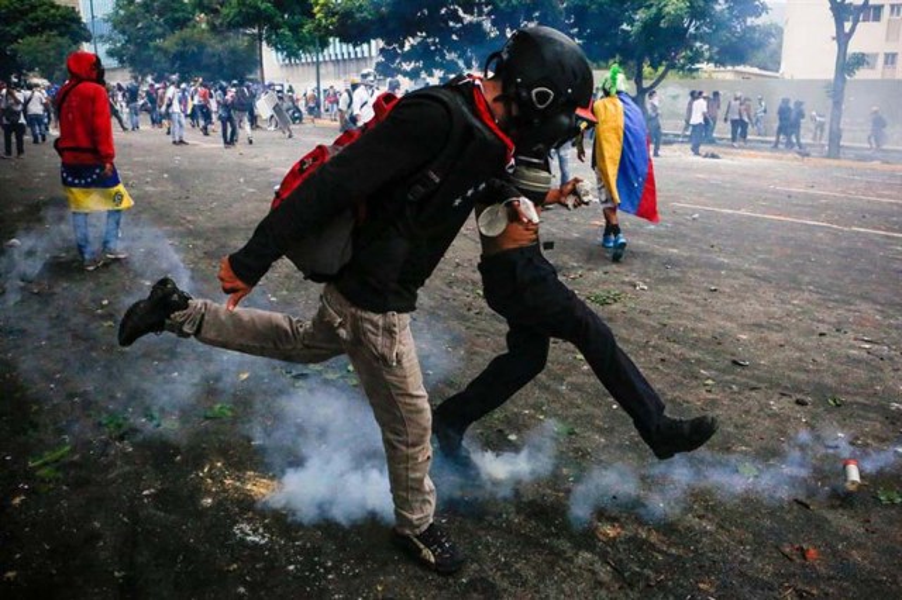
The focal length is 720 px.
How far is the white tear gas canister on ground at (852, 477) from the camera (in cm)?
338.3
